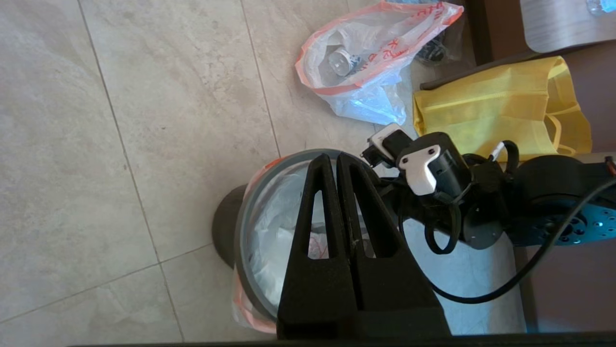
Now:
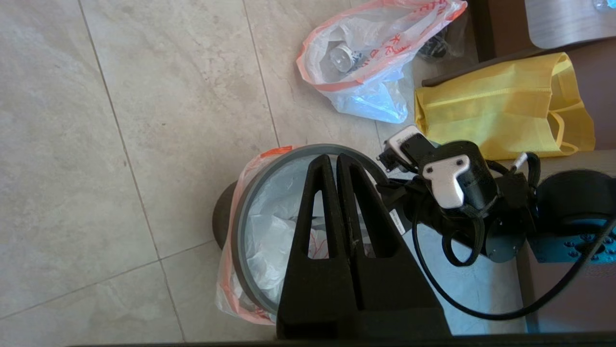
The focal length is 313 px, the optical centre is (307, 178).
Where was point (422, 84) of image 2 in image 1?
[421, 87]
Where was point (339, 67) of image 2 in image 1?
[337, 71]
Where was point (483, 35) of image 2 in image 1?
[480, 39]
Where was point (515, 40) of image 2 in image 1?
[512, 44]
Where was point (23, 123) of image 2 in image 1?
[24, 127]
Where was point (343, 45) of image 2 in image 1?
[341, 49]
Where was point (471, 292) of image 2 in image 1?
[471, 294]
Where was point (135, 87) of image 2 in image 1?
[136, 92]
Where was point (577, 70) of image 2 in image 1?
[573, 73]
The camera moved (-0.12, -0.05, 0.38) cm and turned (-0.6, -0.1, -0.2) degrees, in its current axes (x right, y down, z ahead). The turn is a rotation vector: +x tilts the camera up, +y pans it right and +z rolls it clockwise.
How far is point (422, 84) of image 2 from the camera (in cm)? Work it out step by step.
Same point in image 1: (421, 87)
Lens distortion: small
With the camera's turn undone = (421, 87) rotated by (0.6, 0.1, 0.2) degrees = (422, 84)
Shift in x = 422 - 422 = 0 px, too small to triangulate
Depth by eye ~ 95.3 cm
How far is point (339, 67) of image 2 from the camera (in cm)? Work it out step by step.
Same point in image 1: (337, 71)
Lens distortion: small
With the camera's turn undone = (337, 71) rotated by (0.6, 0.1, 0.2) degrees = (338, 67)
Shift in x = 338 - 339 = -1 px, too small to triangulate
Depth by eye ~ 74.6 cm
